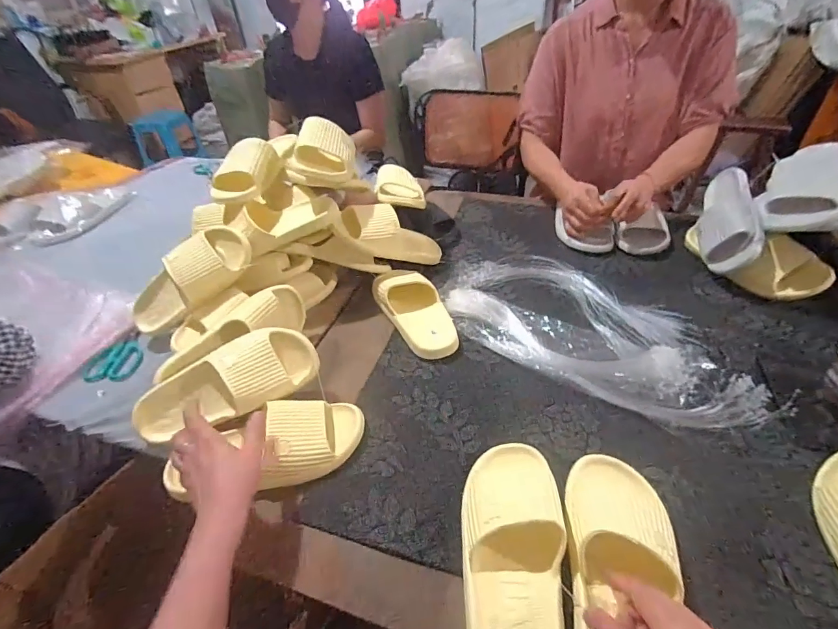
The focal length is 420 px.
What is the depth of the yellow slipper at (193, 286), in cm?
70.0
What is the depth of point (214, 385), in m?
0.536
